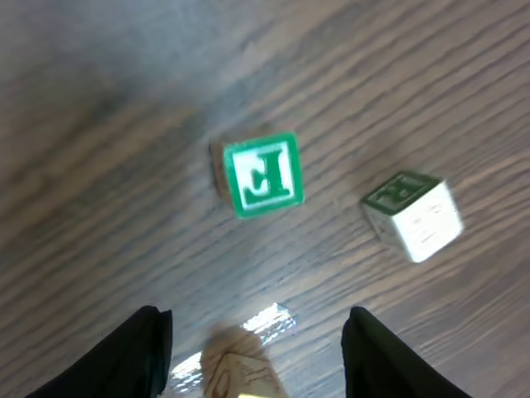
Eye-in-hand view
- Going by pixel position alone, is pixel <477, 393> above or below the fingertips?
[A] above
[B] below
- [B]
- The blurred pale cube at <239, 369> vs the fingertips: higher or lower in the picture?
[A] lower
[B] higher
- [A]
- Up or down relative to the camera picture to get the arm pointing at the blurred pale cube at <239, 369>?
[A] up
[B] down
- [B]
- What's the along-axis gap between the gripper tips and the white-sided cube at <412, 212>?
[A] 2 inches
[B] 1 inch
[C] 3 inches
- [C]
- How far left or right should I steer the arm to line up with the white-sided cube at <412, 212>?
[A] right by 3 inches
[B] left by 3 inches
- [A]
